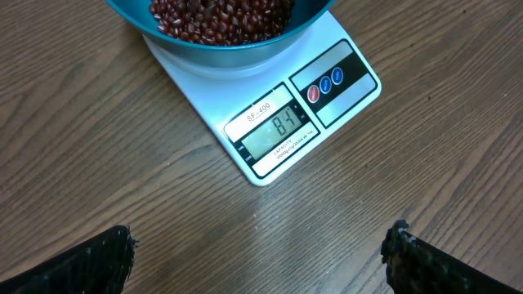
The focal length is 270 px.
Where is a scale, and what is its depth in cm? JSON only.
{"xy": [273, 105], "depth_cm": 22.6}
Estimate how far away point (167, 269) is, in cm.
21.6
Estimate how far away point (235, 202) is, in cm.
23.0
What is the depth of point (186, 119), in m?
0.24
